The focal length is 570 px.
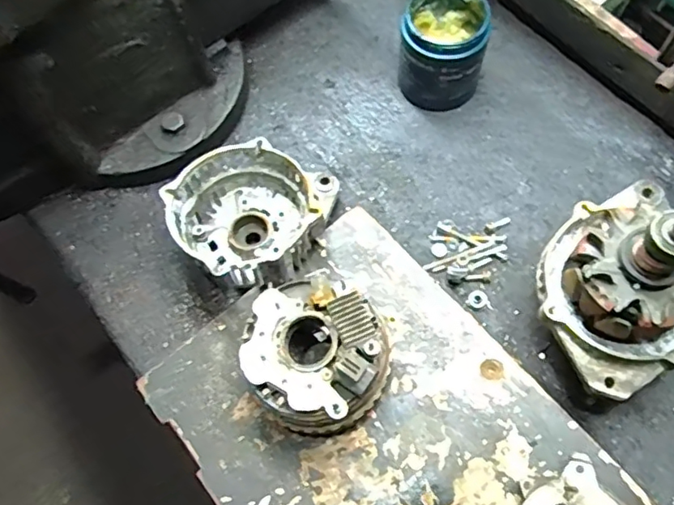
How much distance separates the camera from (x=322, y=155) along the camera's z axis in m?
0.63

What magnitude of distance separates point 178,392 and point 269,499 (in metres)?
0.13

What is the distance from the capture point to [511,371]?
501mm

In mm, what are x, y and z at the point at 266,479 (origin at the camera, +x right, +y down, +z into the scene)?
(-61, 195, 489)

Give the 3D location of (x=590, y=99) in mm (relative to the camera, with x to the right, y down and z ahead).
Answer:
(289, -175, 636)

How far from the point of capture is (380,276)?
0.55 meters

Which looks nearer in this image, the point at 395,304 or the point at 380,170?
the point at 395,304

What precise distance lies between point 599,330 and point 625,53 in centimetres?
33.6

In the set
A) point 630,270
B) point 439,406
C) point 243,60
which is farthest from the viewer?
point 243,60

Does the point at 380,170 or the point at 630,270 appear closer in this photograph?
the point at 630,270

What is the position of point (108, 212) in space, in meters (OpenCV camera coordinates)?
(-0.247, -0.043, 0.623)

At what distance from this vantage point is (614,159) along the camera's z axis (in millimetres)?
603

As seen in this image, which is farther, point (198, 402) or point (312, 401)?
point (198, 402)

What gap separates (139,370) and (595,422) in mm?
431

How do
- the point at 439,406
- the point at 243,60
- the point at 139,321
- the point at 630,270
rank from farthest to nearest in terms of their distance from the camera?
the point at 243,60 → the point at 139,321 → the point at 439,406 → the point at 630,270

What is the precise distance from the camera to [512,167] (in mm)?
615

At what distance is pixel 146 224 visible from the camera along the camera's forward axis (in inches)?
24.23

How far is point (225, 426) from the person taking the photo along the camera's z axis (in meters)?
0.51

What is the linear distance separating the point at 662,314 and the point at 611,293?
3.7cm

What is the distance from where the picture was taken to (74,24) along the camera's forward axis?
474mm

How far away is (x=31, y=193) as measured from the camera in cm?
60.2

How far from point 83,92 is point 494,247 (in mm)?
423

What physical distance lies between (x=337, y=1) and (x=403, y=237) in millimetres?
341
